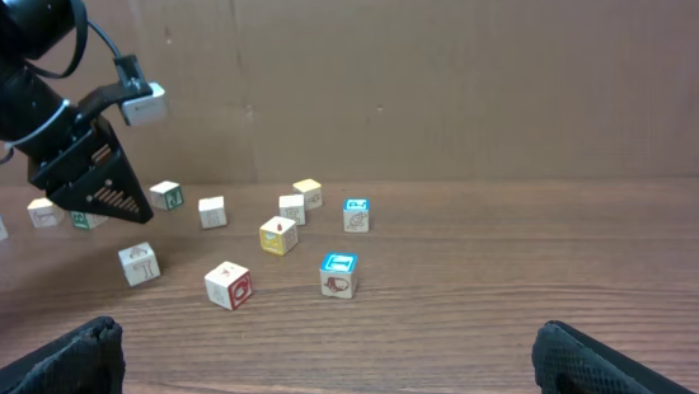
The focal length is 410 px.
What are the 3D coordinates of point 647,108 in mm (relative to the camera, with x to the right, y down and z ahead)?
(413, -123, 576)

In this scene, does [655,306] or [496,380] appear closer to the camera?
[496,380]

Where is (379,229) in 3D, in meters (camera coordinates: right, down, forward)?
(0.036, 0.039, 0.507)

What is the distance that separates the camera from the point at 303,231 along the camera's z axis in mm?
507

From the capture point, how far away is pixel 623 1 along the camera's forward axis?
0.516 m

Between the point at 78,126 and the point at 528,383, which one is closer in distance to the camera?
the point at 528,383

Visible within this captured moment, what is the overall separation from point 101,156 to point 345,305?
259 millimetres

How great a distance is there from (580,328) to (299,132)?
430 mm

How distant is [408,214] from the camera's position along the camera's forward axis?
53.8 centimetres

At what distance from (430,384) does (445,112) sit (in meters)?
0.394

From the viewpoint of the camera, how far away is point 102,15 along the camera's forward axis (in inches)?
21.89

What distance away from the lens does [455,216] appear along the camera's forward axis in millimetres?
530

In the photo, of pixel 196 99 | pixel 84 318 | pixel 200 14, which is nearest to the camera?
pixel 84 318

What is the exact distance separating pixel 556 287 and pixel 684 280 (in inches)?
4.87

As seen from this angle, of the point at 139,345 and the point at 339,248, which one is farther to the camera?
the point at 339,248

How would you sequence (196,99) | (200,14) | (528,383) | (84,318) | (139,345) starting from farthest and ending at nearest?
1. (196,99)
2. (200,14)
3. (84,318)
4. (139,345)
5. (528,383)

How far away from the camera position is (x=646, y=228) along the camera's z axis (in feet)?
1.601

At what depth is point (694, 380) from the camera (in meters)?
0.299

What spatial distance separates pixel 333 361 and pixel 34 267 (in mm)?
374

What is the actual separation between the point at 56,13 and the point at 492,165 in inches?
21.80

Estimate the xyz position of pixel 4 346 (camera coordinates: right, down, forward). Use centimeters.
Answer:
(-30.1, 13.0, 35.0)

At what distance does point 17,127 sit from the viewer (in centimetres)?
31.7

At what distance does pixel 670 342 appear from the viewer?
33.0 cm
